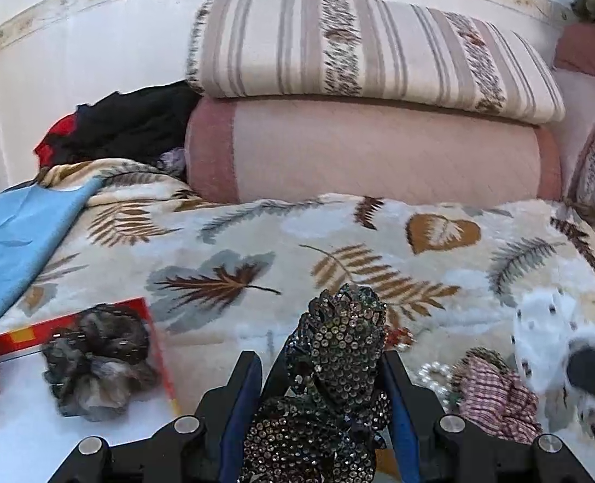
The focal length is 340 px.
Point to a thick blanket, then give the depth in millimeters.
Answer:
(268, 257), 396 millimeters

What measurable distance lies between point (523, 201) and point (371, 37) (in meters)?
0.438

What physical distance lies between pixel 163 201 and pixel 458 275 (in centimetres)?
47.3

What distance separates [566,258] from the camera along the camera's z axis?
39.1 centimetres

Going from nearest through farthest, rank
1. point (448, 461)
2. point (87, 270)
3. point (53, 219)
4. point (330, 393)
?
point (448, 461)
point (330, 393)
point (87, 270)
point (53, 219)

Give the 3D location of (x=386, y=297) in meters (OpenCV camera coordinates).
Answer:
(0.091, 0.057, 0.333)

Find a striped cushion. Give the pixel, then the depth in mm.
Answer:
(366, 51), 501 mm

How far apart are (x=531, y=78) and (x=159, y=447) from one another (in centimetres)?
78.4

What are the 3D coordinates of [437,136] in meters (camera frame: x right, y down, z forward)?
(0.255, -0.200, 0.564)

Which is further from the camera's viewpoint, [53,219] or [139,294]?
[53,219]

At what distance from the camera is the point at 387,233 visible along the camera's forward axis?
0.451m

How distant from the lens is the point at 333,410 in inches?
3.73

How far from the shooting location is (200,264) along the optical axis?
1.263 feet

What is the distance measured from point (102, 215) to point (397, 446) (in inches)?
21.49

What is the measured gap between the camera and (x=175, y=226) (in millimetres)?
480

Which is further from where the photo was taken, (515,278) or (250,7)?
(250,7)

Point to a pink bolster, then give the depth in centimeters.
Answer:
[366,152], 57.3 centimeters

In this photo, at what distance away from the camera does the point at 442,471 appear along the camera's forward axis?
0.058 meters

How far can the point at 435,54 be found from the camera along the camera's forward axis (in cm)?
51.1

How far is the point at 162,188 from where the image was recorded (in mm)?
567
